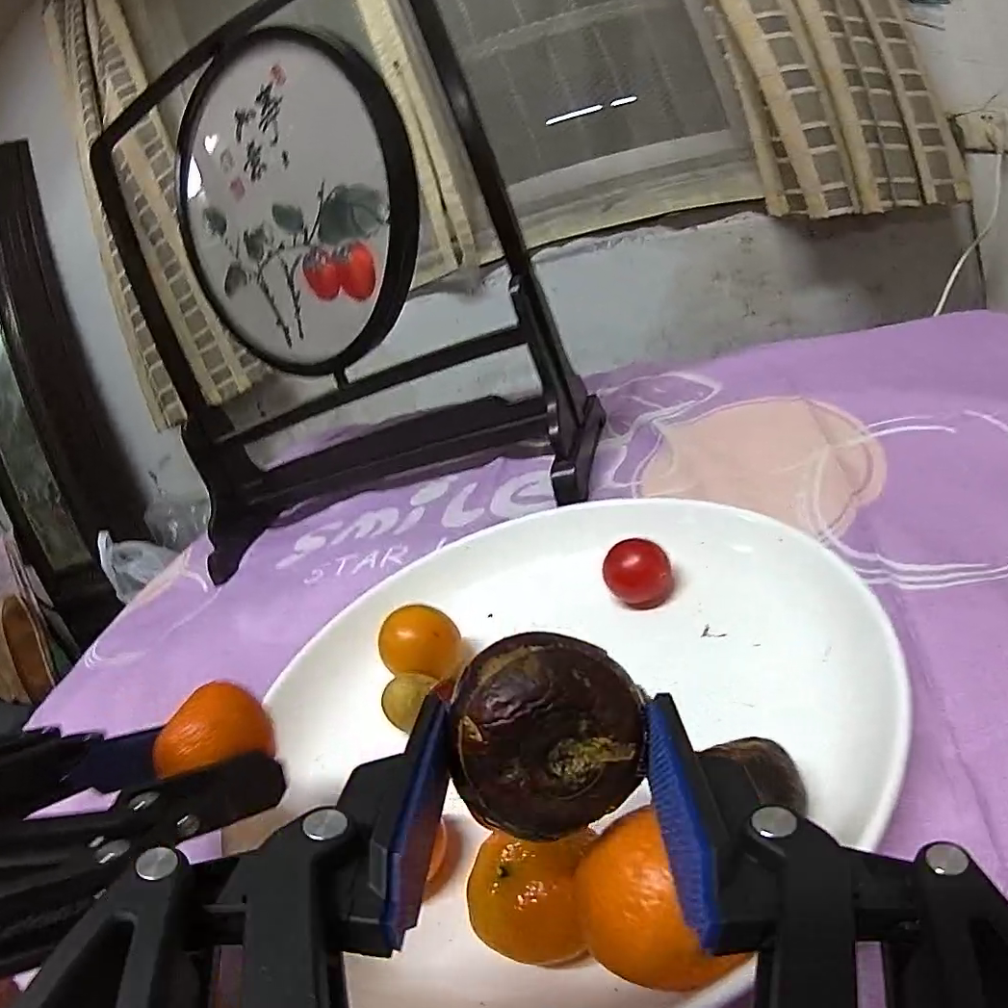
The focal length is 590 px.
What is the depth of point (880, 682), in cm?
15.9
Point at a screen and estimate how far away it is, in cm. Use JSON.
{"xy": [301, 213], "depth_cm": 34.9}
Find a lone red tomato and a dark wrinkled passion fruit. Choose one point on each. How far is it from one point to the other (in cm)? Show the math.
Lone red tomato: at (635, 571), depth ≈ 25.5 cm
Dark wrinkled passion fruit: at (547, 737), depth ≈ 10.5 cm
Gap in the image plane ≈ 4.6 cm
Depth gap = 25.5 - 10.5 = 15.0 cm
Total distance = √(gap in the image plane² + depth gap²) = √(4.6² + 15.0²) = 15.7 cm
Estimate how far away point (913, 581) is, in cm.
21.4
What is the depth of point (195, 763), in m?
0.15
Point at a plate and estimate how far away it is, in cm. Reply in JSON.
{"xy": [802, 627], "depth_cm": 21.2}
